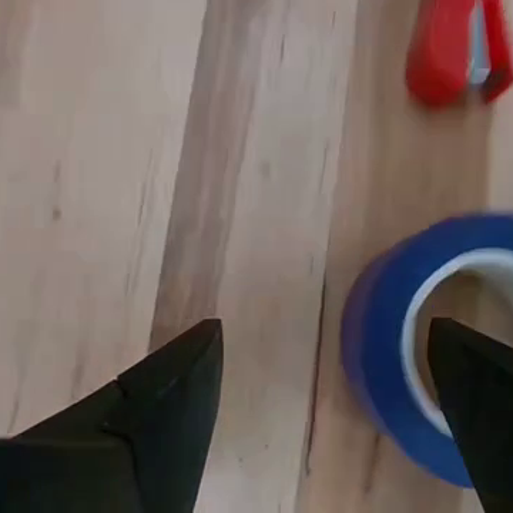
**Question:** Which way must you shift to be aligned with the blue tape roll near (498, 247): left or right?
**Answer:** right

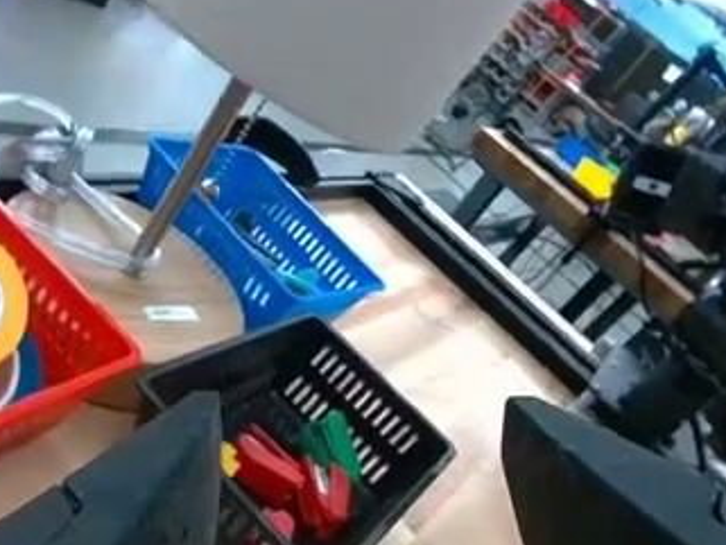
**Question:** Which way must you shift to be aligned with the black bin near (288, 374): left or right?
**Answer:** left

